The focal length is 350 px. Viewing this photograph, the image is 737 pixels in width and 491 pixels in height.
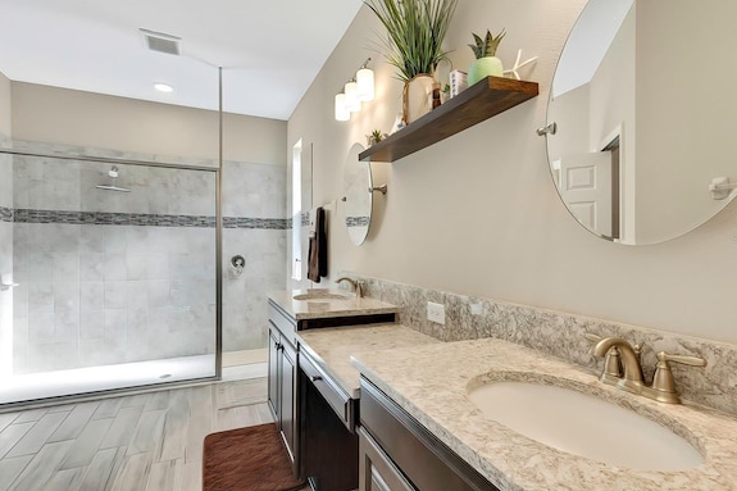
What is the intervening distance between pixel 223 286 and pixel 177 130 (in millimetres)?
1741

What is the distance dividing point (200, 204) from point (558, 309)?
3.52m

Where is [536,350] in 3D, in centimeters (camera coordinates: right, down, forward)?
(48, 30, 102)

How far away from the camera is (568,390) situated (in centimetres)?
79

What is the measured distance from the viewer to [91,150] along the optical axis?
11.1 ft

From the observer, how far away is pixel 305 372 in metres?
1.51

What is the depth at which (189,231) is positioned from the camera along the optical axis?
3.66 meters

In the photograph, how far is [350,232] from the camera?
2.40 m

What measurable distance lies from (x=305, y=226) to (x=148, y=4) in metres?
1.98

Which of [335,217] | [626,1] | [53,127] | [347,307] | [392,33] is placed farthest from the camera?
[53,127]

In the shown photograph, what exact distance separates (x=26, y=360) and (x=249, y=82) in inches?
125

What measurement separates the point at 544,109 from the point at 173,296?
3.70 m

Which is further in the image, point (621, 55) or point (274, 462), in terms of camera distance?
point (274, 462)

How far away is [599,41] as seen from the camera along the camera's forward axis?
0.87 m

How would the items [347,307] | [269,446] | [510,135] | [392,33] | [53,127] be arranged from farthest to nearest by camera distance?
1. [53,127]
2. [269,446]
3. [347,307]
4. [392,33]
5. [510,135]

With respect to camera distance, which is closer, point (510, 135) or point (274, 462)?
point (510, 135)

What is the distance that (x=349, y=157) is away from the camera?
2.40m

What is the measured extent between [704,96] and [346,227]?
198 cm

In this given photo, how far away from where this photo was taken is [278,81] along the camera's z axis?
320 centimetres

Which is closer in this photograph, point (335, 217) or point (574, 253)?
point (574, 253)

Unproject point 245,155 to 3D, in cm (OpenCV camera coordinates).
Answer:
(-141, -103, 401)

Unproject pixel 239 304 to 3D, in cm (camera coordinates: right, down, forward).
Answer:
(-144, 65, 393)

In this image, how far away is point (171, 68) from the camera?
9.66 feet
